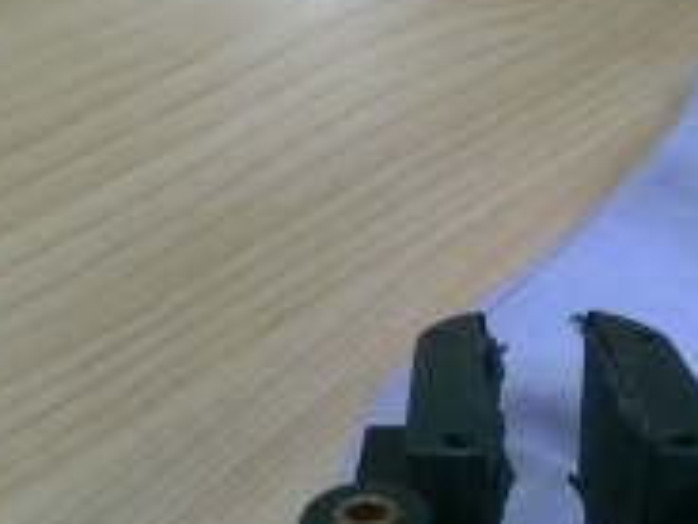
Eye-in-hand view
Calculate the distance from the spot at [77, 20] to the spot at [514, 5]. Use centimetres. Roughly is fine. approx. 11 cm
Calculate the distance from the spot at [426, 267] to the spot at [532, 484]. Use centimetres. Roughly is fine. approx. 6 cm
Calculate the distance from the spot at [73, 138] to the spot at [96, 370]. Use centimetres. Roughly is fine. approx. 6 cm
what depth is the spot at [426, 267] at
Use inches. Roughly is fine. approx. 7 in
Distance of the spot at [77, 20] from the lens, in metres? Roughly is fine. approx. 0.23 m
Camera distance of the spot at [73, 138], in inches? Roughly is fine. approx. 8 in
